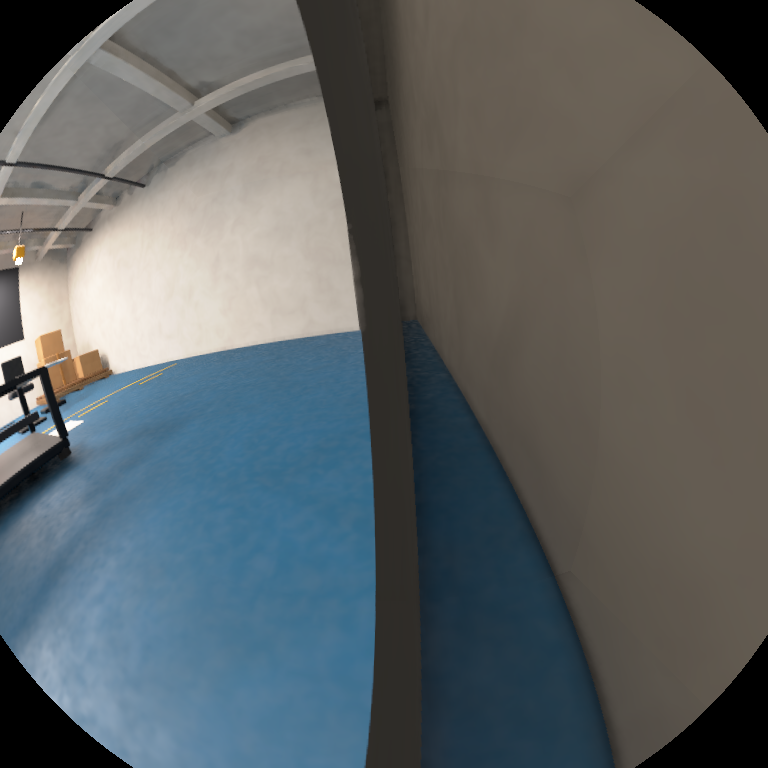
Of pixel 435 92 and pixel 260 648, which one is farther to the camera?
pixel 435 92

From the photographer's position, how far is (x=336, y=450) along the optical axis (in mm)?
887

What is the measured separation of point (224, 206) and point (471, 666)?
5.136 metres

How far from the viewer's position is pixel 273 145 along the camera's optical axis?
288.6 cm

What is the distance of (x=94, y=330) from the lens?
13.148 ft

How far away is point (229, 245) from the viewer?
11.324ft

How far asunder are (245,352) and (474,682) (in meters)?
3.801

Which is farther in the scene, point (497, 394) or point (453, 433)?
point (453, 433)

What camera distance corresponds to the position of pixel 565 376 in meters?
0.362

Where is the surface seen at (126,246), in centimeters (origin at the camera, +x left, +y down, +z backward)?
(528.1, -282.0, -338.3)

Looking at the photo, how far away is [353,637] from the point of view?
0.307 m

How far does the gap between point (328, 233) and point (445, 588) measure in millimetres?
3964

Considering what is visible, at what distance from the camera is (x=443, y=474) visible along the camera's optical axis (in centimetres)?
70.6

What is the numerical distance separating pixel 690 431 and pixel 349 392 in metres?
1.358

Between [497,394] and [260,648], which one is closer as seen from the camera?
[260,648]

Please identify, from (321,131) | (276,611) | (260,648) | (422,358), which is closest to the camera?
(260,648)

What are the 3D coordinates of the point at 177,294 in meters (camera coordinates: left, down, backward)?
(3.620, -1.569, -3.722)

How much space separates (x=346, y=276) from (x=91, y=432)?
342.5 cm

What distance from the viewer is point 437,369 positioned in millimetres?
1627

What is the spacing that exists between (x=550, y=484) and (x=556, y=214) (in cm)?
44.8

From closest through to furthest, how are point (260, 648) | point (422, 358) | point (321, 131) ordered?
point (260, 648) → point (422, 358) → point (321, 131)

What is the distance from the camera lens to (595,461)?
0.930 feet

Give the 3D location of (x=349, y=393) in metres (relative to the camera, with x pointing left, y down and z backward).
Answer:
(0.176, 0.048, -1.398)
